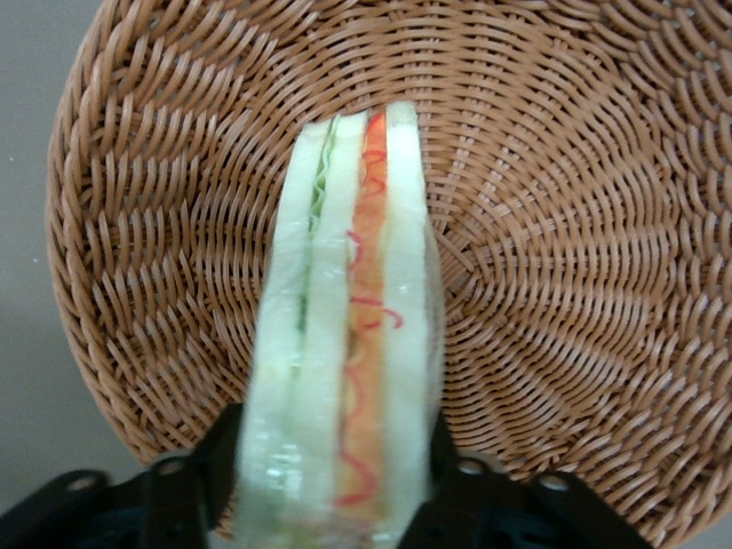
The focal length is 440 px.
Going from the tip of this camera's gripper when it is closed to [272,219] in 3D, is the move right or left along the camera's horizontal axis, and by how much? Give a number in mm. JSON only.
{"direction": "left", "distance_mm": 31}

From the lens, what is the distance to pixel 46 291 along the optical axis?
23.3cm

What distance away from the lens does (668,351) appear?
0.195 metres

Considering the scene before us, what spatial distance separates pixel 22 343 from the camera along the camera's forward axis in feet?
0.795

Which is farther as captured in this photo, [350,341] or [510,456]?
[510,456]

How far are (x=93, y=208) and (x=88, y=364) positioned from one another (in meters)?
0.064

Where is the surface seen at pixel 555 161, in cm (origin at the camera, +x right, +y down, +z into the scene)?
(7.7, -4.9, 18.2)

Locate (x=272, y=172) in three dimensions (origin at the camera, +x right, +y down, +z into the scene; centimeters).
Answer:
(-4.2, -4.8, 19.5)

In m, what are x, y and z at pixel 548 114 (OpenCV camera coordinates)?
(0.072, -0.067, 0.178)

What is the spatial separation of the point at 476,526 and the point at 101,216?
6.69 inches

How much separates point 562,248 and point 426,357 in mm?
101

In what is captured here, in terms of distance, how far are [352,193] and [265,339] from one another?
2.07 inches

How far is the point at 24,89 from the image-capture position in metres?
0.207

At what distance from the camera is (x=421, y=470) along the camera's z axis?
11.8cm

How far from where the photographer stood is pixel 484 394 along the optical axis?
8.38 inches

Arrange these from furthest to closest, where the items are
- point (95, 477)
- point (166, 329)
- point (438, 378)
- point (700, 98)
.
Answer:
1. point (166, 329)
2. point (700, 98)
3. point (438, 378)
4. point (95, 477)

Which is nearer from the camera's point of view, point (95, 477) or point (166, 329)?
point (95, 477)

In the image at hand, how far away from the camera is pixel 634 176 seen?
0.182 metres

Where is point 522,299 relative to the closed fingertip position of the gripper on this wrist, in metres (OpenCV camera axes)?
(0.080, -0.044, 0.034)

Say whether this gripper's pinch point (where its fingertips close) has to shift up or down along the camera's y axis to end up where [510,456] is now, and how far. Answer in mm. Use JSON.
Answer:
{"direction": "down", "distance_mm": 35}

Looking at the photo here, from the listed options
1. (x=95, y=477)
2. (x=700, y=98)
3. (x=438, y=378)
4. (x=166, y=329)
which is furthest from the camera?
(x=166, y=329)

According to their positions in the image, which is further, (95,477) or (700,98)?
(700,98)

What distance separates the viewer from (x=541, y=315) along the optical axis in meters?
0.200

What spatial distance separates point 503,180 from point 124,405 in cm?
18.6

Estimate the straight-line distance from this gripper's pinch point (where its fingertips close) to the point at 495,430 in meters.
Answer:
0.095

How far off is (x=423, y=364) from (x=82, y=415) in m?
0.226

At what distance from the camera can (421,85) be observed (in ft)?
0.590
